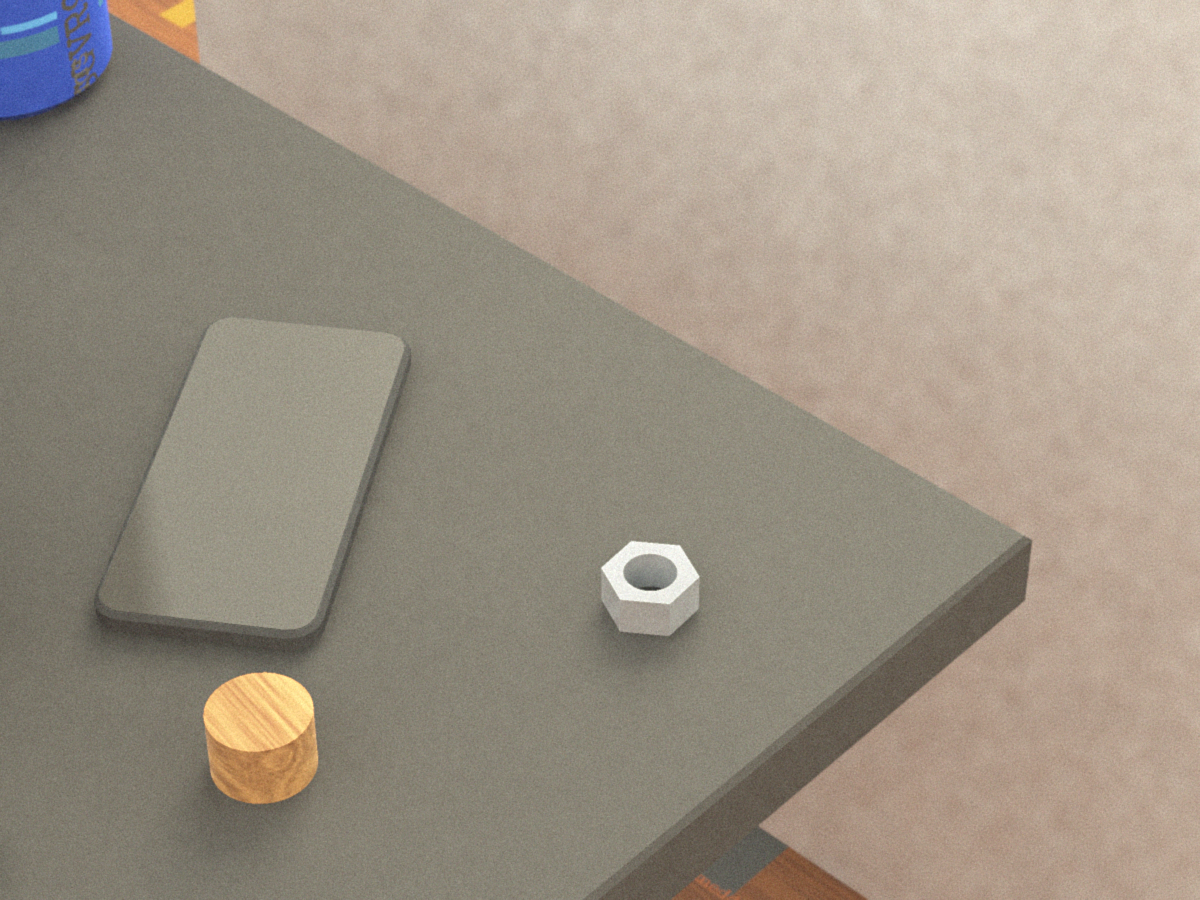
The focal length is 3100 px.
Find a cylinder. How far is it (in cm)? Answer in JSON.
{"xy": [261, 738], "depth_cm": 86.6}
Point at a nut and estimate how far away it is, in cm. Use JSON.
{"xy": [650, 604], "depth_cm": 91.9}
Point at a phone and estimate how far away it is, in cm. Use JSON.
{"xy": [256, 485], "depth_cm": 96.6}
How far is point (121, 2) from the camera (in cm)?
232.4
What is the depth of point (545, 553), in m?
0.954
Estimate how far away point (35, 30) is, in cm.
110.3
